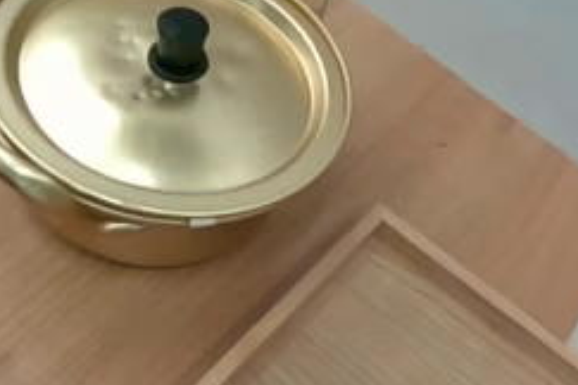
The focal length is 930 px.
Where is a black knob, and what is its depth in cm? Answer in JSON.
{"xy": [177, 46], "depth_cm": 40.4}
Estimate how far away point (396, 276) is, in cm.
47.7
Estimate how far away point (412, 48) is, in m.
0.602
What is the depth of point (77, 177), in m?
0.371
